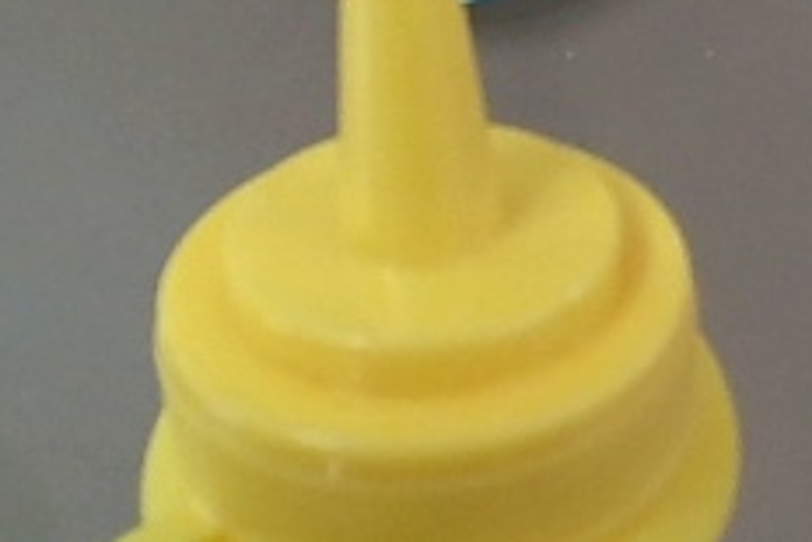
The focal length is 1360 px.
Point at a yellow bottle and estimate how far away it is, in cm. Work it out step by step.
Location: (446, 435)
Opposite edges: (215, 535), (690, 280)
Size in pixels = sqrt((690 - 215)^2 + (535 - 280)^2) = 539 px
Actual size ≈ 3.8 cm
Distance = focal length * actual size / size in pixels = 1360 * 3.8 / 539 = 9.6 cm
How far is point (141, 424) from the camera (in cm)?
56.2
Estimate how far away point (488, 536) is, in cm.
9.3
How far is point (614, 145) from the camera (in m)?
0.445
